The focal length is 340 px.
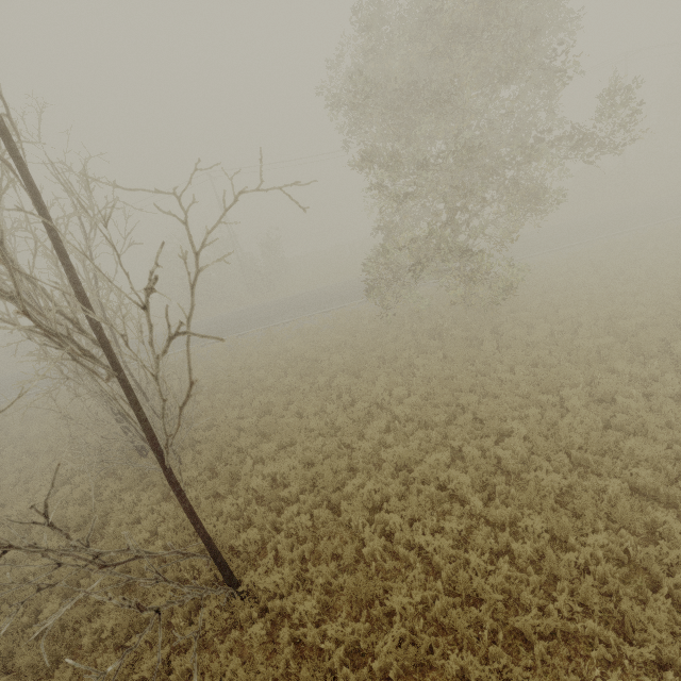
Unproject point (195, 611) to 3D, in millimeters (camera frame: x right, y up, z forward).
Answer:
(-3098, -5775, 7262)

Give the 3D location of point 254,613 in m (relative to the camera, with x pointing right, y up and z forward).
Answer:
(-1.69, -5.40, 6.73)

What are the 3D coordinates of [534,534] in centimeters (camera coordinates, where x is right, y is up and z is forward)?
(387, -387, 678)

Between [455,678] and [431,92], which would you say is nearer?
[455,678]

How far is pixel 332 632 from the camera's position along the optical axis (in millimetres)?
5953

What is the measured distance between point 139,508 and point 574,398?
42.7ft

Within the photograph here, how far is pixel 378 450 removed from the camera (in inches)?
408

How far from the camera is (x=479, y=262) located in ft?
42.7

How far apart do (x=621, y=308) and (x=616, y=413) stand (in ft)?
22.2

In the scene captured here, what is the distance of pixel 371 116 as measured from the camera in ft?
41.4

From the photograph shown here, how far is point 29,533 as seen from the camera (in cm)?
1047

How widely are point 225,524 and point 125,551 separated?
3.90 m

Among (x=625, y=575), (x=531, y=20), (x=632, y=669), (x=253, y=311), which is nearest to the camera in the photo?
(x=632, y=669)

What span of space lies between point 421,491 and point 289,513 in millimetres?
3373

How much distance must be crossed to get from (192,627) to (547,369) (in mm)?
11282

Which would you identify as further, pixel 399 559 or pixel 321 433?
pixel 321 433

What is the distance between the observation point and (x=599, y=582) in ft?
19.6

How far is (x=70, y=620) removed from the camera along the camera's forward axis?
7227 mm

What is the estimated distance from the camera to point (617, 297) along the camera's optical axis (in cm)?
1473

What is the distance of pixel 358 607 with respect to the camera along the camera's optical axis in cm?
661

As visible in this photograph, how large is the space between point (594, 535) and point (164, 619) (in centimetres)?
882

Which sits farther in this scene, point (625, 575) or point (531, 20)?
point (531, 20)

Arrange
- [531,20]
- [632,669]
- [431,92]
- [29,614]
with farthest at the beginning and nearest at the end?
[531,20] → [431,92] → [29,614] → [632,669]
